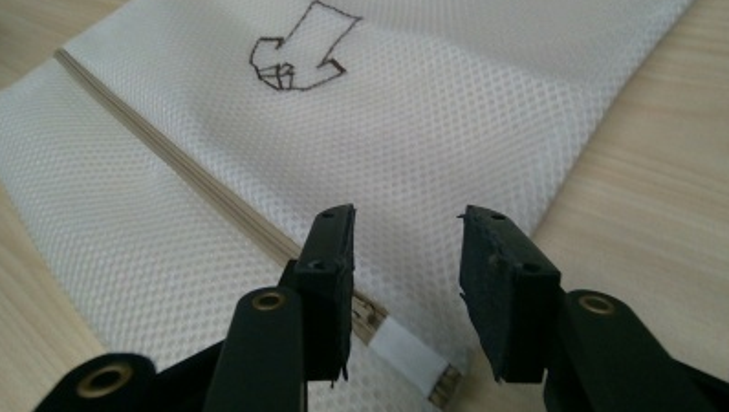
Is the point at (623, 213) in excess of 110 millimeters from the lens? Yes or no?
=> yes
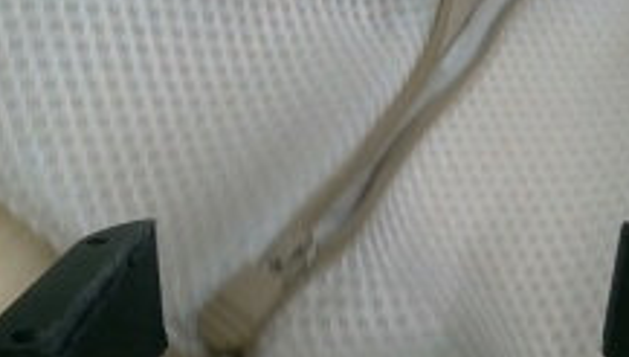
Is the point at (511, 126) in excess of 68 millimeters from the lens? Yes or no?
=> yes
